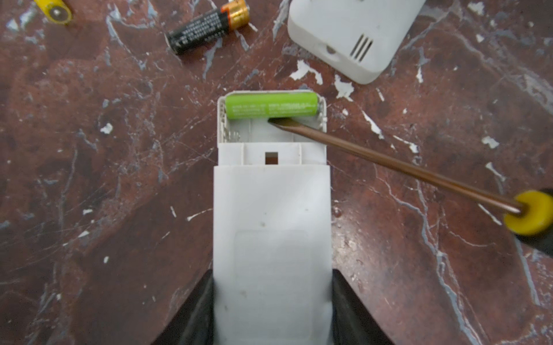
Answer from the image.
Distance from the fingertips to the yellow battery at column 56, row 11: 16.9 centimeters.
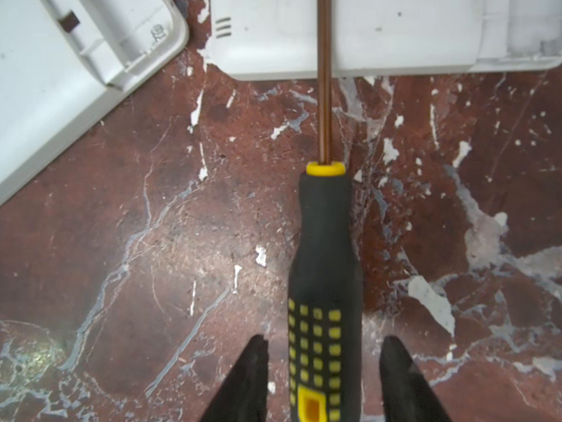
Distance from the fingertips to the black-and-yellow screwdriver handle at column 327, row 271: 2.1 centimeters.
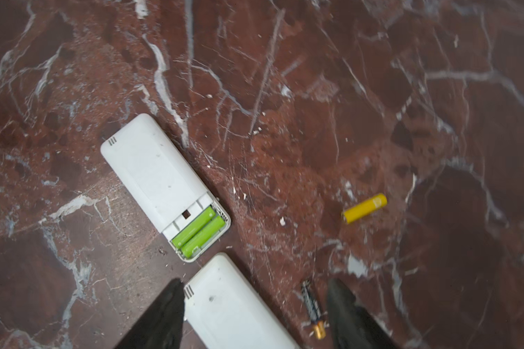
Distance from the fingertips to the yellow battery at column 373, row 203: 17.0 centimeters.
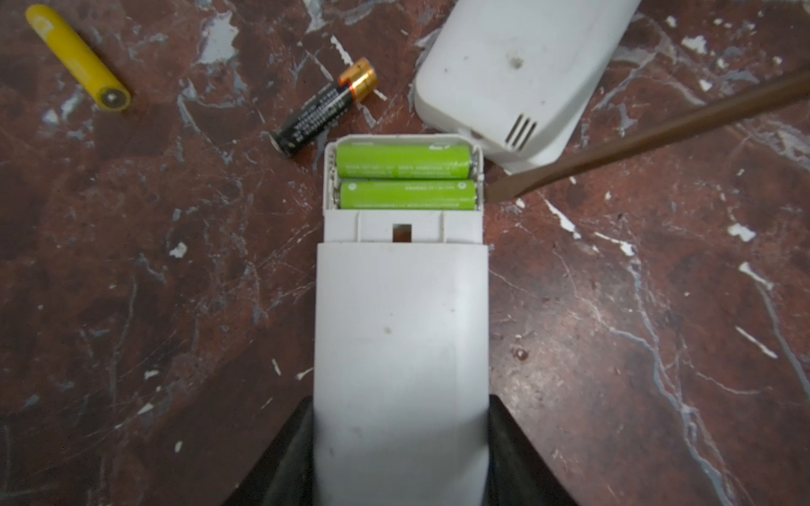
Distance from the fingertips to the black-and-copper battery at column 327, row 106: 10.2 centimeters.
